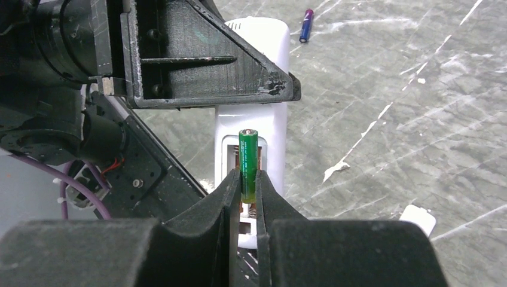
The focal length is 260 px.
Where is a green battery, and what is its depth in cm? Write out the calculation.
Pixel: (249, 134)
Edges: (248, 129), (248, 203)
Size in the image = 203 - 129 = 74 px
Real size ≈ 4.2 cm
Depth = focal length × real size / size in the image = 260 × 4.2 / 74 = 14.8 cm
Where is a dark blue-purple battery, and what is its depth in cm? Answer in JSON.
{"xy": [308, 14], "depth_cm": 33.0}
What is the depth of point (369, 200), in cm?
26.4
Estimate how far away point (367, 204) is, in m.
0.264
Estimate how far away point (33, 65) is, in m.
0.173
